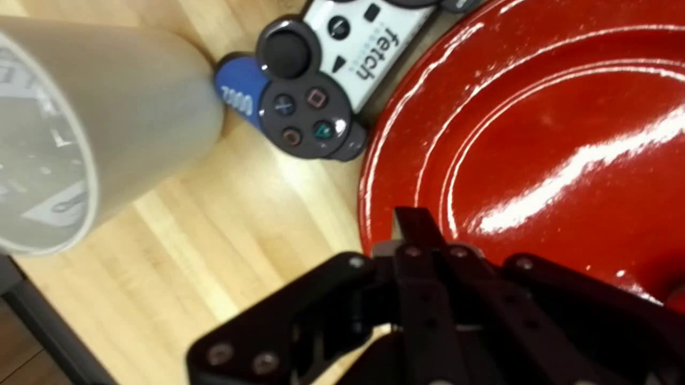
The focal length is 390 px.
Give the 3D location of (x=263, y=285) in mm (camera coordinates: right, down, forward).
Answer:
(-62, 72, 305)

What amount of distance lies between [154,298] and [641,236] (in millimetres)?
359

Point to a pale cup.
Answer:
[150, 102]

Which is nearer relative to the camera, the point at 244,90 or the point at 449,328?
the point at 449,328

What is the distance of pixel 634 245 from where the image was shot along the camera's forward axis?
22.2 centimetres

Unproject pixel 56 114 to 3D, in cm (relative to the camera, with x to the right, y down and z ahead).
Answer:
(-14.4, -4.0, 19.7)

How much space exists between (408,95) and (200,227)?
0.19m

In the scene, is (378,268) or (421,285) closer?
(421,285)

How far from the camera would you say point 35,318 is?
216.1cm

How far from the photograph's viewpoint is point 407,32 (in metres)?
0.19

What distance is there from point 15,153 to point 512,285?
215mm

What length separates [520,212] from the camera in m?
0.23

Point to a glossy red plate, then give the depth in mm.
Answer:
[541,123], 208 mm

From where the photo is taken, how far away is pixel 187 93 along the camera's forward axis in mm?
208

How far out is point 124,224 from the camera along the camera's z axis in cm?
31.7

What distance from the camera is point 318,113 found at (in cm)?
20.5

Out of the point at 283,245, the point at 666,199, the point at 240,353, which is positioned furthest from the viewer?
the point at 283,245

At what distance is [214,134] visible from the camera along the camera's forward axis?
0.808 ft

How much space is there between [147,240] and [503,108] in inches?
10.97
